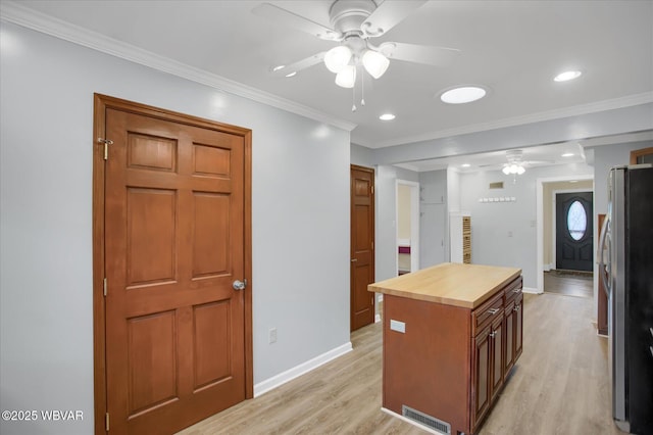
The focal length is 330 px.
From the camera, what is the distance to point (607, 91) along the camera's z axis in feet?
8.77

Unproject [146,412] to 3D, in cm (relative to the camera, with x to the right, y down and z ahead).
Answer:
(-115, 124, 211)

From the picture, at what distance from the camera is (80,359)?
72.4 inches

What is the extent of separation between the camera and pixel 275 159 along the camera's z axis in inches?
114

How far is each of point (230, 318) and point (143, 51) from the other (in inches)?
75.3

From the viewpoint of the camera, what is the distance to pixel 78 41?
184 centimetres

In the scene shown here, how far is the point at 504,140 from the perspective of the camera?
3496mm

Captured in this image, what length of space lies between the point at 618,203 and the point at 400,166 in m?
3.71

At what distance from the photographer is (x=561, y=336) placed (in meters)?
4.05

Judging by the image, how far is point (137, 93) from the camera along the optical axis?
207cm

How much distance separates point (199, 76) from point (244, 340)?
2.02m

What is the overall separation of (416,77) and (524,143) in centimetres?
168

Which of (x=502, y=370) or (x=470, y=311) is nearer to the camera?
(x=470, y=311)

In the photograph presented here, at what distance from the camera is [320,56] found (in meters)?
1.60

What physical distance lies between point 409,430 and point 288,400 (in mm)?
955

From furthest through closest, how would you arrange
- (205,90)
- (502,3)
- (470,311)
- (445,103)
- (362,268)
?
(362,268) > (445,103) > (205,90) > (470,311) > (502,3)

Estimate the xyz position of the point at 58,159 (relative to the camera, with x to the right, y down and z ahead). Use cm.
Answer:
(-144, -31, 178)

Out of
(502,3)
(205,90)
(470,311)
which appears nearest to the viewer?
(502,3)

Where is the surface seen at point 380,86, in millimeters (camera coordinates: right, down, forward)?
(425, -1039, 2623)

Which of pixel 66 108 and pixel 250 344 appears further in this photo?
pixel 250 344

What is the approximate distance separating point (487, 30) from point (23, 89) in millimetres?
2461

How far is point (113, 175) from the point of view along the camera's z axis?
1.97 metres
